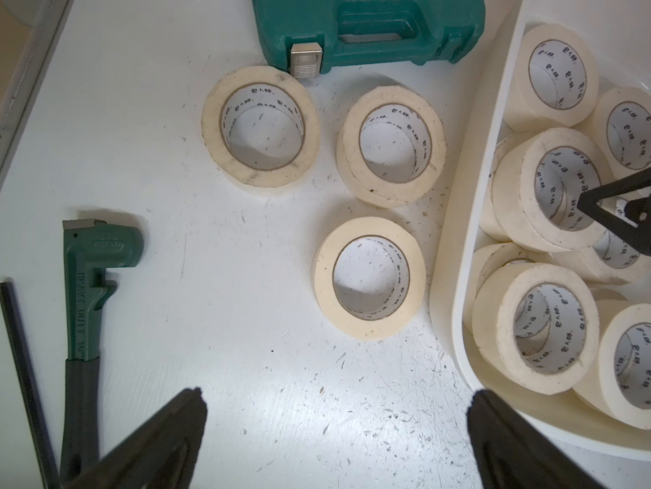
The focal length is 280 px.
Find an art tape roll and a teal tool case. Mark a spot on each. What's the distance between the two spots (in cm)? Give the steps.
Art tape roll: pixel (370, 252), depth ≈ 31.4 cm
Teal tool case: pixel (365, 32), depth ≈ 31.4 cm
Gap in the image plane ≈ 23.4 cm
Depth gap = 31.4 − 31.4 = 0.0 cm
Straight-line distance = √(gap in the image plane² + depth gap²) = √(23.4² + 0.0²) = 23.4 cm
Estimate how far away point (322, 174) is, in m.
0.309
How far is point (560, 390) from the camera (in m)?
0.258
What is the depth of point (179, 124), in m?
0.287
